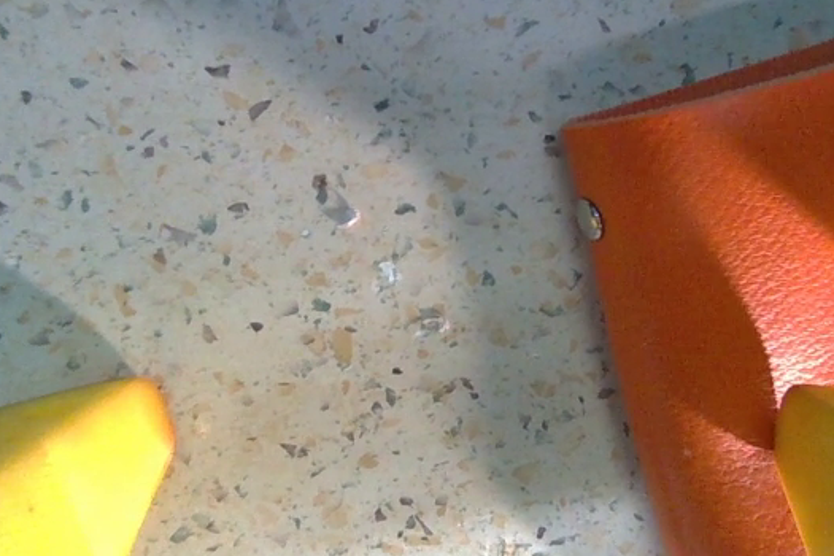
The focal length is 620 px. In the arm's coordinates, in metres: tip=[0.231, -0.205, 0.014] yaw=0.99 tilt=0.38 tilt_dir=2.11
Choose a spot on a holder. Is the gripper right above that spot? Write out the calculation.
Holder: pixel (774, 270)
Where the gripper would land: (457, 398)
Offset right in the image ≈ 0.042 m
Offset up in the image ≈ 0.024 m
Image right, in the arm's axes = (cos(yaw), sin(yaw)) = (cos(0.99), sin(0.99)) = (0.549, 0.836)
Image up, in the arm's axes = (-sin(yaw), cos(yaw)) = (-0.836, 0.549)
Move = offset right · image right + offset up · image up = 0.042 · (0.549, 0.836) + 0.024 · (-0.836, 0.549) = (0.003, 0.048) m
New position = tip + move = (0.231, -0.205) + (0.003, 0.048) = (0.234, -0.157) m
Distance to move = √(0.003² + 0.048²) = 0.048 m
Lined up (within 0.02 m)? 0.048 ≥ 0.02, so no
